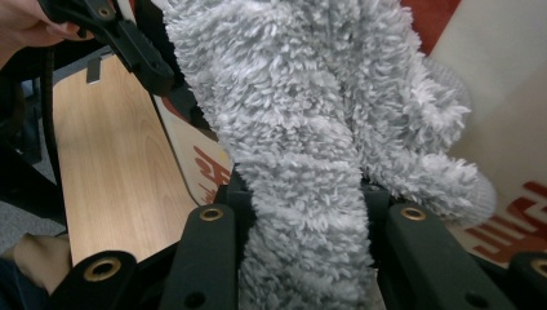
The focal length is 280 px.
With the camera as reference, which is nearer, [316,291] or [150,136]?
[316,291]

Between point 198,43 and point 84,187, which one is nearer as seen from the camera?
point 198,43

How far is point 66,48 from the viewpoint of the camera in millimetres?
1091

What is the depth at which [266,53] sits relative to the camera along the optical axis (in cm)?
7.1

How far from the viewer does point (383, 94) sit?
74mm

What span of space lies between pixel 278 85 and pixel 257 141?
1.5 centimetres

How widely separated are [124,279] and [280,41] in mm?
63

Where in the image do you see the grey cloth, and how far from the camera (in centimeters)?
[303,141], 7.2 centimeters

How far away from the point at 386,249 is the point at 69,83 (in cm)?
51.6

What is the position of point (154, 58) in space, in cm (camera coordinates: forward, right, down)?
(15.0, -6.4, -5.2)

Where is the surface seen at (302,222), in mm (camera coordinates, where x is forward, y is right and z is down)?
(71, 8, 17)

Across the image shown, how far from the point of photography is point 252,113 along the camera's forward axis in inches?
2.90

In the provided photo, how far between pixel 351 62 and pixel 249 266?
0.200 feet

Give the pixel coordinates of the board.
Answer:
(497, 83)

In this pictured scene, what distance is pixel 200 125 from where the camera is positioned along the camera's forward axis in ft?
0.589

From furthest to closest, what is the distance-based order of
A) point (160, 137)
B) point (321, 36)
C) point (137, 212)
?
point (160, 137), point (137, 212), point (321, 36)

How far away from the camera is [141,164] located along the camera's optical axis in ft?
1.171

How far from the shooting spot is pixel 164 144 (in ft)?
1.195

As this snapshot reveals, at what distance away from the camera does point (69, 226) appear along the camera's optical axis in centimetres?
34.0
